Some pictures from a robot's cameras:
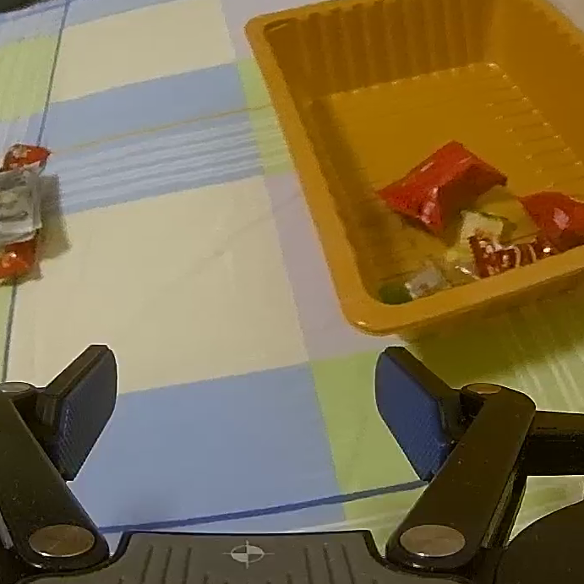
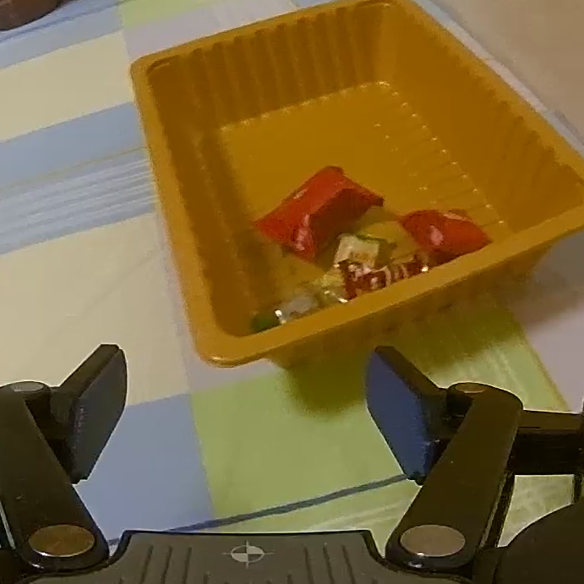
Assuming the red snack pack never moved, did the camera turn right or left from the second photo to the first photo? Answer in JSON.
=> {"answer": "left"}
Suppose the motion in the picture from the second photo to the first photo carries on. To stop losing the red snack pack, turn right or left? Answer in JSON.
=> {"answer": "right"}
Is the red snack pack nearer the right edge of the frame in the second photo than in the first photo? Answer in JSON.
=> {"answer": "no"}
